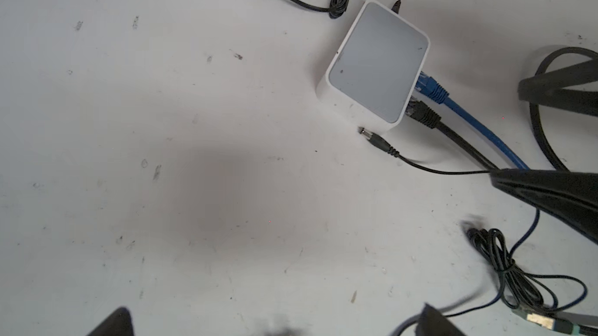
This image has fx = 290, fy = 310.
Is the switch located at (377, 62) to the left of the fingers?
No
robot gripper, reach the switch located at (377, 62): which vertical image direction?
Up
